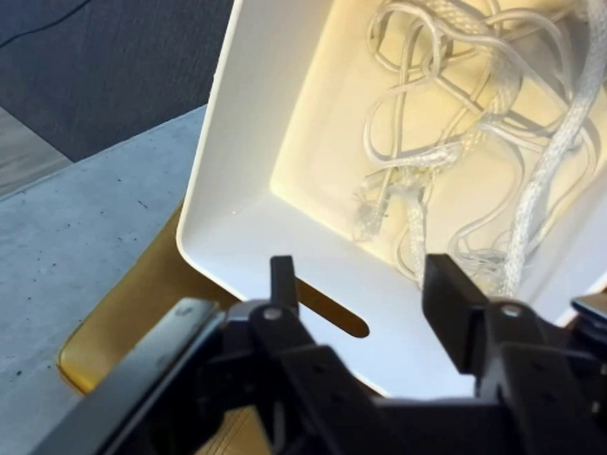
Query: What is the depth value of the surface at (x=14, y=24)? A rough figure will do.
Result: 160 centimetres
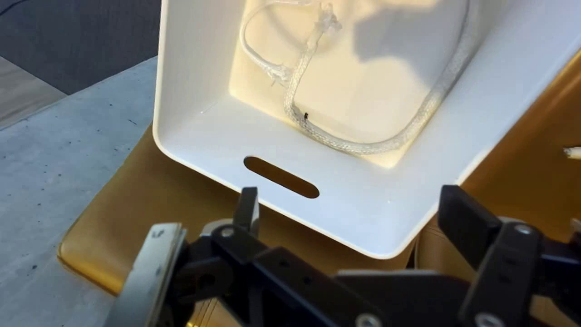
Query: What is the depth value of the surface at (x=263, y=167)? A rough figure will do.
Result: 40 centimetres
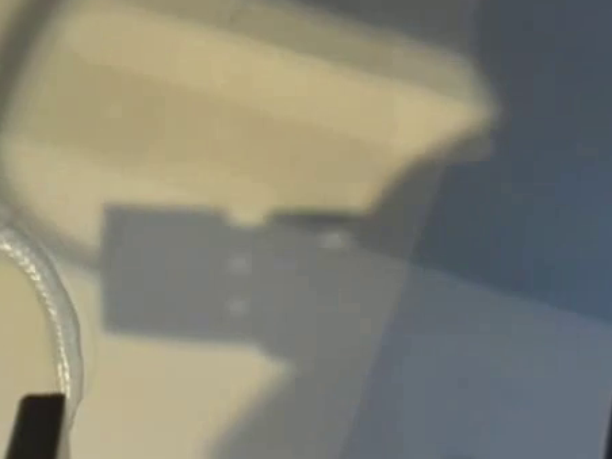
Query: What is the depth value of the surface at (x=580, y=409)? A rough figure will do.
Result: 25 centimetres
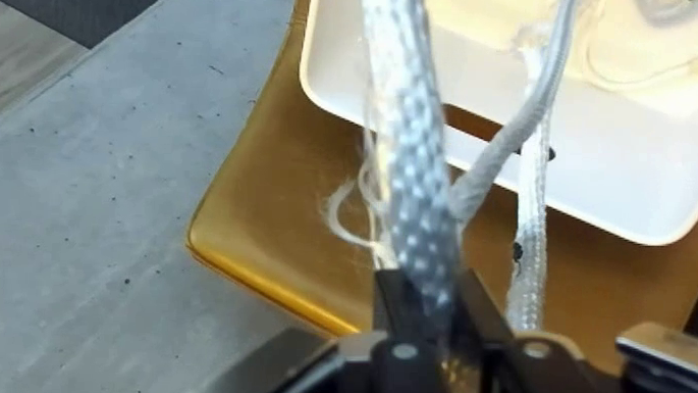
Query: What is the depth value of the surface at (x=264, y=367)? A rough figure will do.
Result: 12 centimetres
